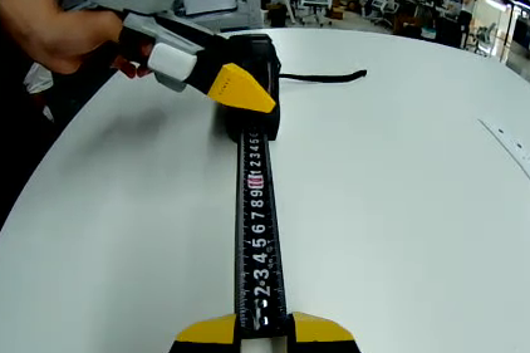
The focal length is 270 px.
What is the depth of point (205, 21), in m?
0.912
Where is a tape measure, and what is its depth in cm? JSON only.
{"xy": [260, 309], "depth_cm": 11.3}
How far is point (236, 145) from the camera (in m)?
0.229
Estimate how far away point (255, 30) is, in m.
0.553
